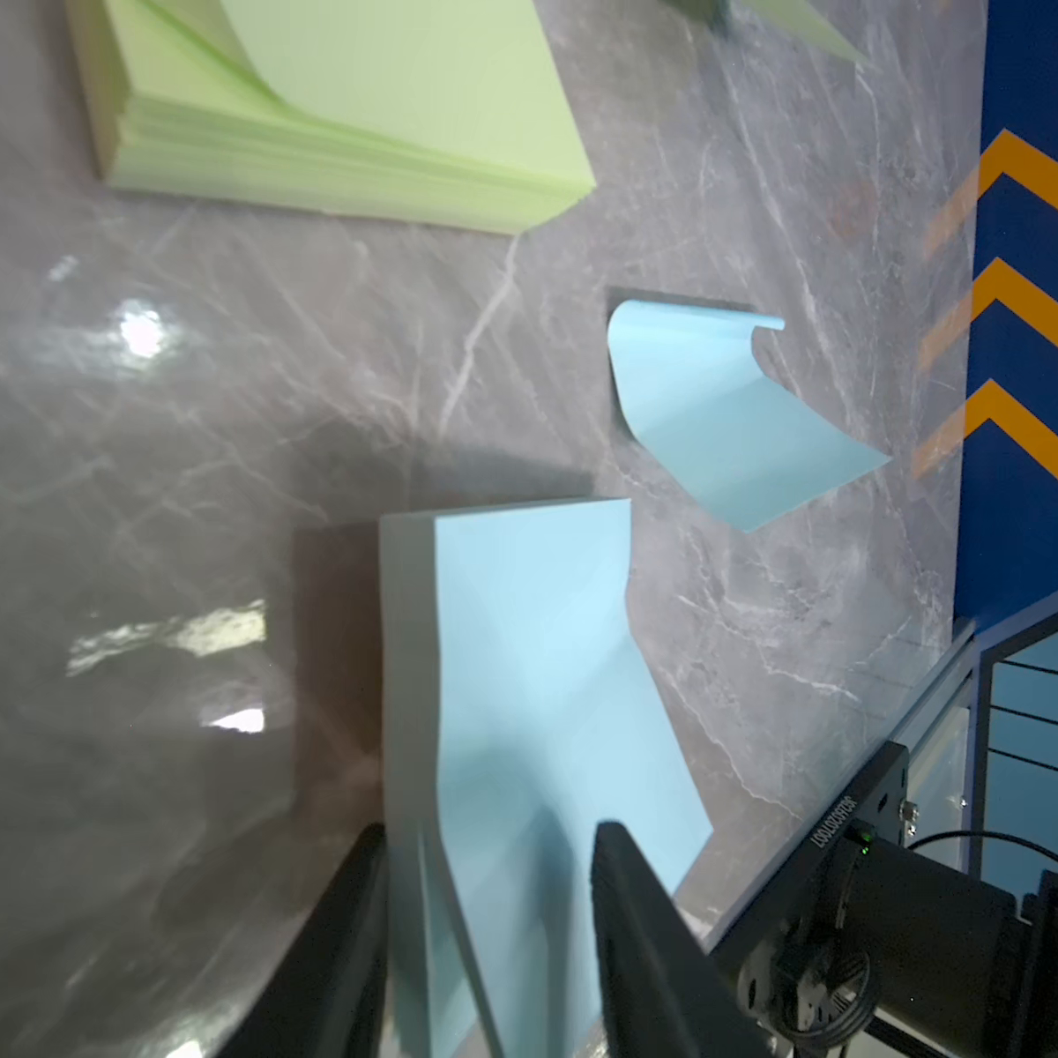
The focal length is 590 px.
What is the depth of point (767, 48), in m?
0.193
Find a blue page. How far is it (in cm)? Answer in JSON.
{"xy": [741, 443], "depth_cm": 16.5}
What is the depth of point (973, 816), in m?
0.504
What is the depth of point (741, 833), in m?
0.225
